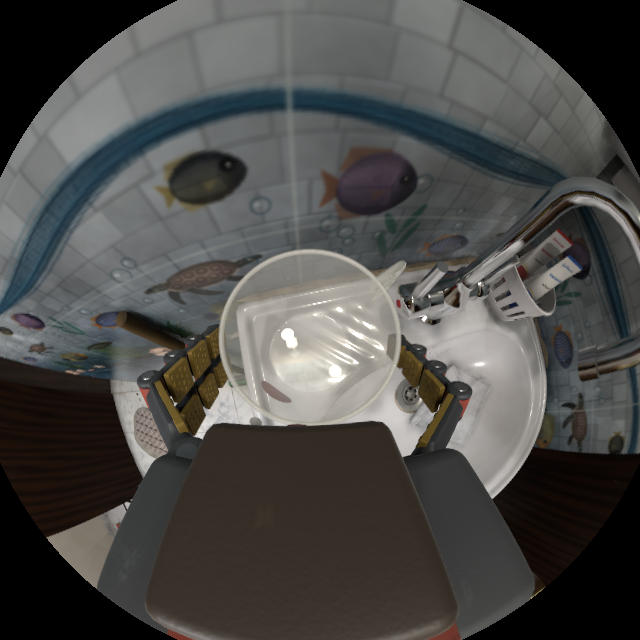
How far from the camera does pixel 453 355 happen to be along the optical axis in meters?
0.340

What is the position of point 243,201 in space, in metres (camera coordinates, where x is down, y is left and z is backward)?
(-0.075, 0.048, -0.113)

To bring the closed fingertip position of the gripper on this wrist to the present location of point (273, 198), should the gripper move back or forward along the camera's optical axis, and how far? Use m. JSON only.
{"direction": "back", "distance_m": 0.050}

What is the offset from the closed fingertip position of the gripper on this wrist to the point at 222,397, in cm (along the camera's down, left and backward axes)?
(41.3, 53.7, -87.6)

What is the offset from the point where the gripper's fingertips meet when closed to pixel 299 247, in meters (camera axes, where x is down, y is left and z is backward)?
(-0.086, 0.008, -0.010)

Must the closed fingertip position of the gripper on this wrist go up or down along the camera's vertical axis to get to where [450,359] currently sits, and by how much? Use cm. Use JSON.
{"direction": "down", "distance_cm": 5.4}

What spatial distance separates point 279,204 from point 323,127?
0.060 meters

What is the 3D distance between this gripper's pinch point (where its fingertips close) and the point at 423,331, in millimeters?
169

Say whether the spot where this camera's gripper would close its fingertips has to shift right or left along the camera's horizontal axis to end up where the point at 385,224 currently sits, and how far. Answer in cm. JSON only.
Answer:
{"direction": "right", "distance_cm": 6.9}

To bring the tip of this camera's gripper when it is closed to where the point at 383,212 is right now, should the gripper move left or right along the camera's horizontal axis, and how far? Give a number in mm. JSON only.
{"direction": "right", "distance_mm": 62}

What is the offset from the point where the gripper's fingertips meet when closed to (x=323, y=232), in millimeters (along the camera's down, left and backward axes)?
(-95, -13, 2)

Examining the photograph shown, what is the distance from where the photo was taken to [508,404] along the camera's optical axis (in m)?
0.270

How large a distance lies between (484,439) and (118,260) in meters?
0.568

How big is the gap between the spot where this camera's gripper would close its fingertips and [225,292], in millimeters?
119

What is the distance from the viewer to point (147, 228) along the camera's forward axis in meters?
0.099

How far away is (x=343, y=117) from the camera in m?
0.071

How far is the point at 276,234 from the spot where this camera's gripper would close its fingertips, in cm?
9.3

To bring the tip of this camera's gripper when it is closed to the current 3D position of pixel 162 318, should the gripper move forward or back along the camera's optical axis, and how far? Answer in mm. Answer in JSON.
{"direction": "forward", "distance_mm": 58}

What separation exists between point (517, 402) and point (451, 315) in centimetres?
25.2

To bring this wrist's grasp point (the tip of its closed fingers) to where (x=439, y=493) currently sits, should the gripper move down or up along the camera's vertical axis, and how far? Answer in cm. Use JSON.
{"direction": "down", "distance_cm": 1.6}
